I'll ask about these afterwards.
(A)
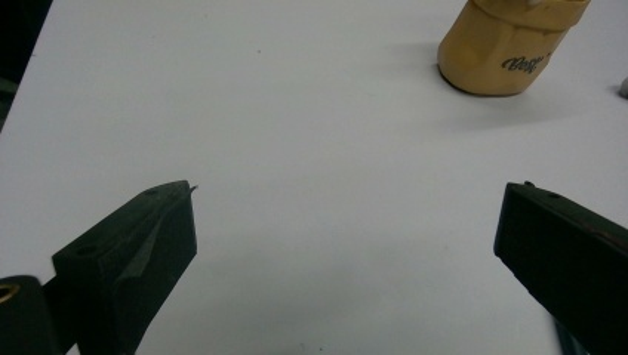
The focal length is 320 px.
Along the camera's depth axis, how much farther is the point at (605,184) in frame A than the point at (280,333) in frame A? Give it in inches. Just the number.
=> 3.3
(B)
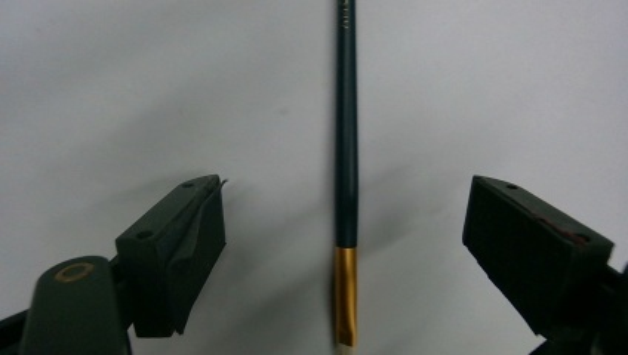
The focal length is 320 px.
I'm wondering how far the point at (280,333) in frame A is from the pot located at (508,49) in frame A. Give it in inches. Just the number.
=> 9.6
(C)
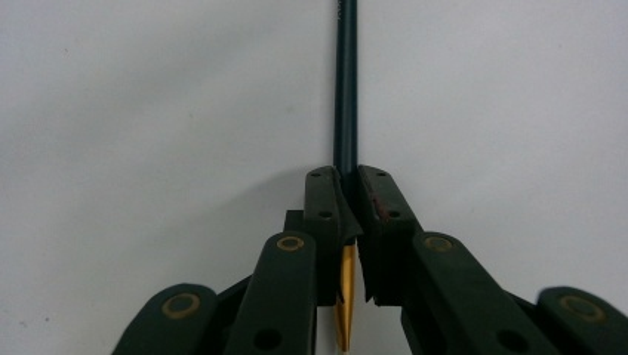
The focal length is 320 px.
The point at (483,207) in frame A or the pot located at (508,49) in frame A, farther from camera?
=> pot located at (508,49) in frame A
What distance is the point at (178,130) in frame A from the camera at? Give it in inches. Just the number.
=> 7.9
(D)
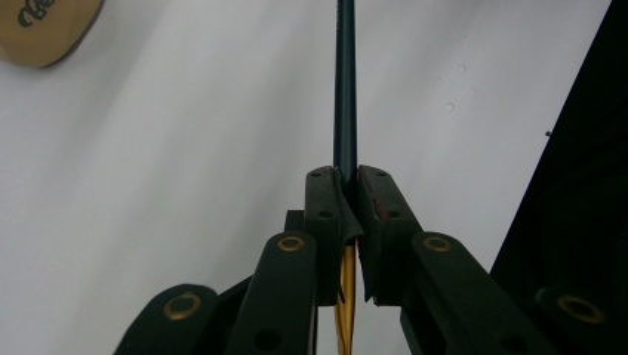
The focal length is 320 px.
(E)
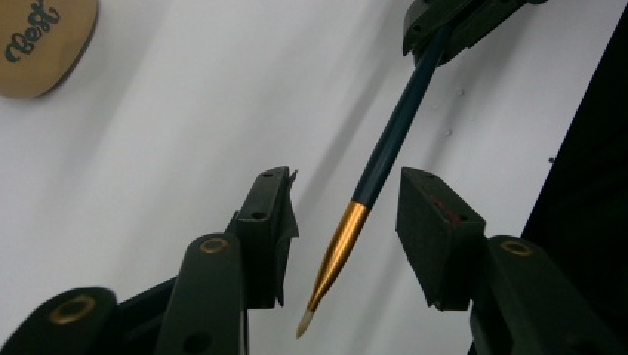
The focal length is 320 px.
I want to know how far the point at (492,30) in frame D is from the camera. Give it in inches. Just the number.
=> 7.1
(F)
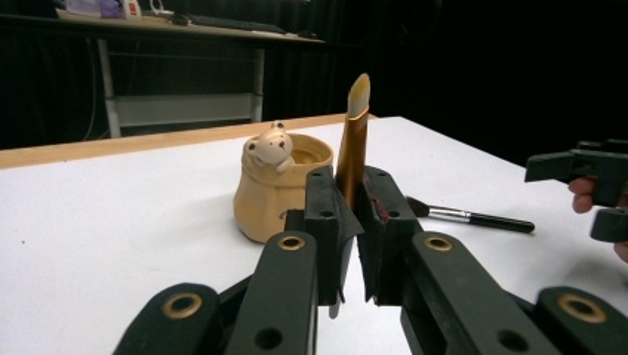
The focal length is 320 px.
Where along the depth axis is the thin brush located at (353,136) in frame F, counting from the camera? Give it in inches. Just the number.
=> 3.8
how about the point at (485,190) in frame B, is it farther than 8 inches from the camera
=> no
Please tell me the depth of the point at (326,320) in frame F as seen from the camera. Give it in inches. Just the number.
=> 8.7
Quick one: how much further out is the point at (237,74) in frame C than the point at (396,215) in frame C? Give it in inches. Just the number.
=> 1.2
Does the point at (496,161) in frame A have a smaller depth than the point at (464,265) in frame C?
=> no
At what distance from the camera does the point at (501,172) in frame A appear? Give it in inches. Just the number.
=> 8.3
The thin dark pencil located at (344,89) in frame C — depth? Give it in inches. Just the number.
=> 4.1
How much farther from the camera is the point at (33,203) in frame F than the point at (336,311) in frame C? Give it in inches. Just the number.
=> 7.6
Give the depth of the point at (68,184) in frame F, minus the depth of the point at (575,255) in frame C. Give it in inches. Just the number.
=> 8.1
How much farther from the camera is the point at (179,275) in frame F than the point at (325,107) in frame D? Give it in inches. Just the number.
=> 2.3
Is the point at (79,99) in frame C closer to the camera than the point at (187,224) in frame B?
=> no
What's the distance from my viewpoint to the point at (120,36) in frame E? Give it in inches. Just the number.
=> 7.3
